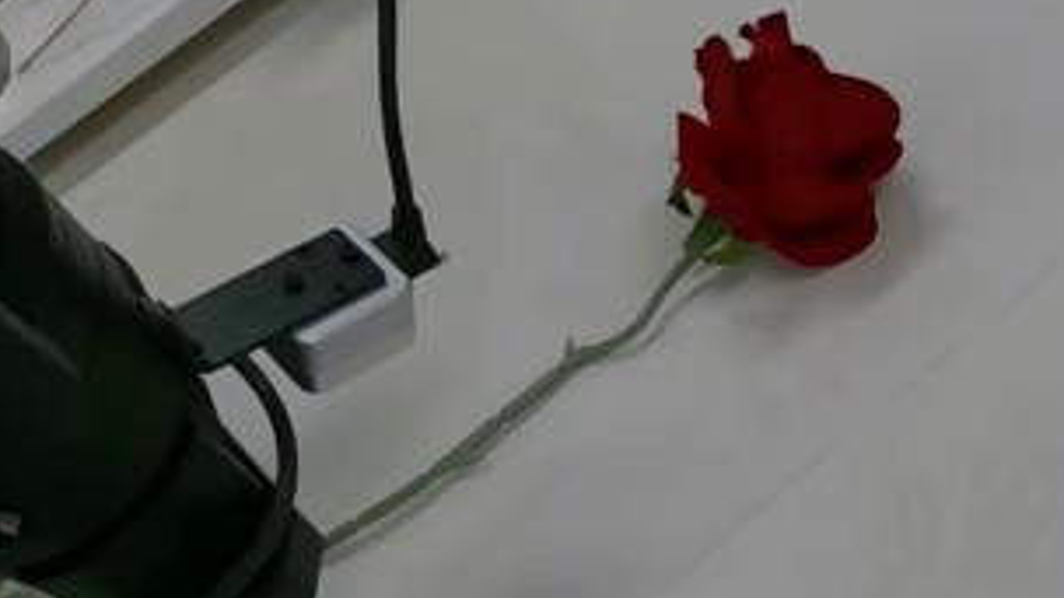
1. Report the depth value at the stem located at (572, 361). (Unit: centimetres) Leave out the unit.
52.8
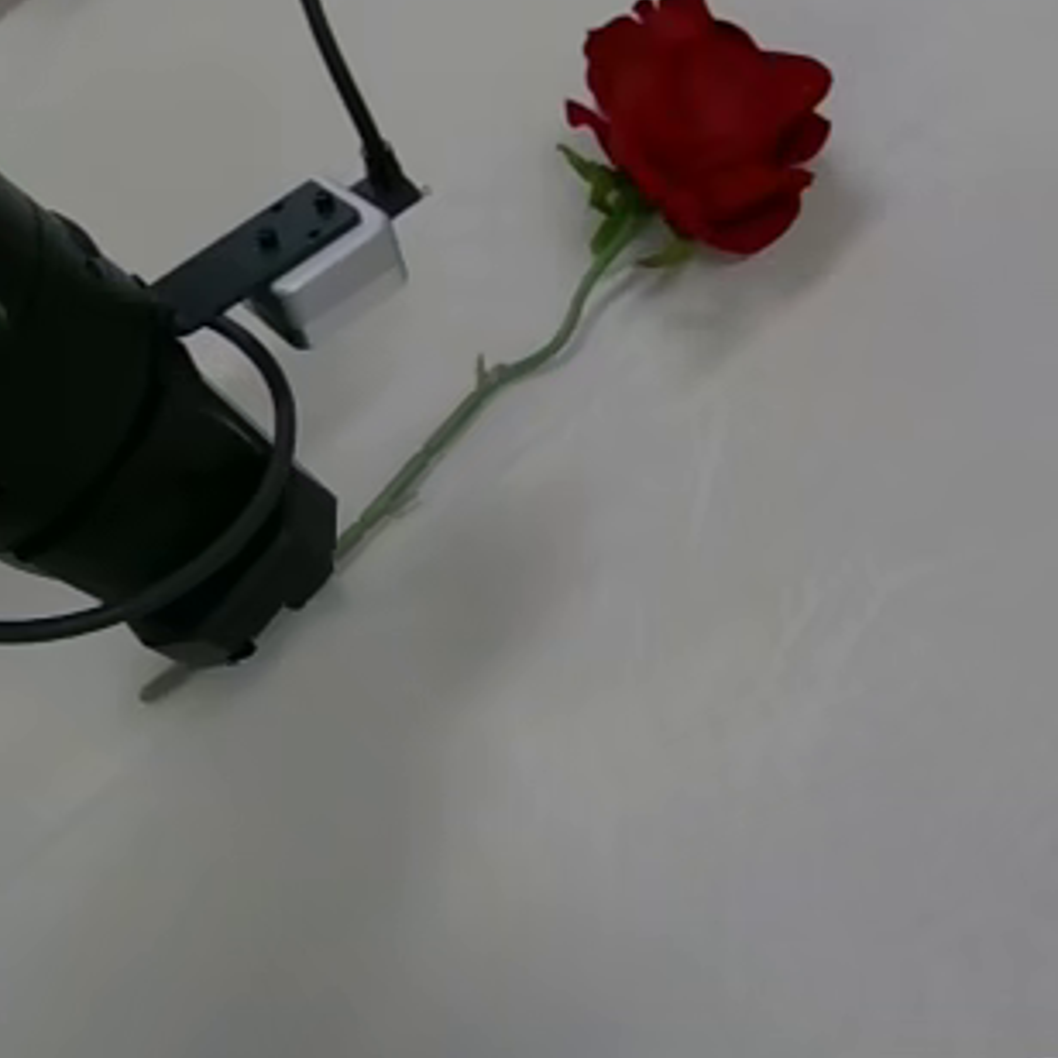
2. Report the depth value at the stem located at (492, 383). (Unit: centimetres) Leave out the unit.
47.8
